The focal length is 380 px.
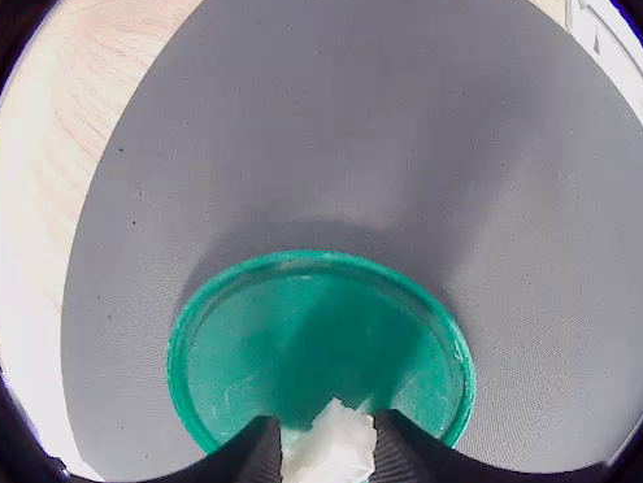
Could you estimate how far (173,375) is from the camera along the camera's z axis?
0.093 metres

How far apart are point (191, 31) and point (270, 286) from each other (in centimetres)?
8.3

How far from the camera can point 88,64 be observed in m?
0.094

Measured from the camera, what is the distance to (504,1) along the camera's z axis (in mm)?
77

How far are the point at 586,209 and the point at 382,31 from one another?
0.260ft

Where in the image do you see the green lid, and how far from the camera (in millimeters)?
[307, 346], 89 millimeters

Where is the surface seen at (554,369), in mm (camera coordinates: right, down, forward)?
(73, 42, 84)

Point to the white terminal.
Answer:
[327, 455]

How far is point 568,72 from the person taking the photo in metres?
0.077

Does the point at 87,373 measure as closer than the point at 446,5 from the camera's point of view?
No

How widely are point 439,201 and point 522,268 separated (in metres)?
0.030

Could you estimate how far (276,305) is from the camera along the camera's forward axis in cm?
8.9

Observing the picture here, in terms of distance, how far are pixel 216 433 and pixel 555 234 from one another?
118 millimetres

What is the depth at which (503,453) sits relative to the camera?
8.7cm

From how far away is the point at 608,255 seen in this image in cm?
8.0

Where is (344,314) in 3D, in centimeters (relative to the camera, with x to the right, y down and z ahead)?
(0.5, 1.8, 8.8)

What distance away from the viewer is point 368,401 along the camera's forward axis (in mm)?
89
